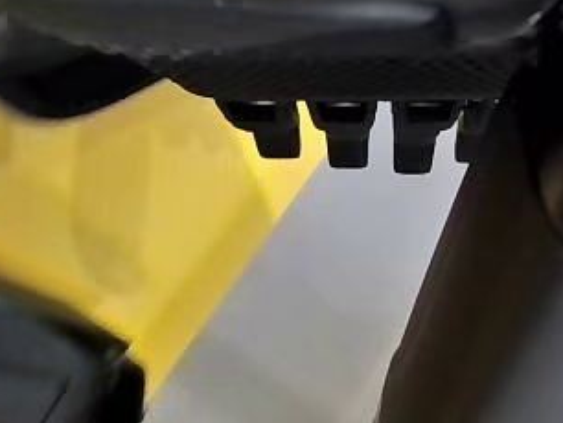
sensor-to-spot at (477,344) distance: 0.065 m
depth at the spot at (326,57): 0.068 m
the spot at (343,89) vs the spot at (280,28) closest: the spot at (280,28)
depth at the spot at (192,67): 0.083 m
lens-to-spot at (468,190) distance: 0.069 m
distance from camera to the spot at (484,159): 0.064 m
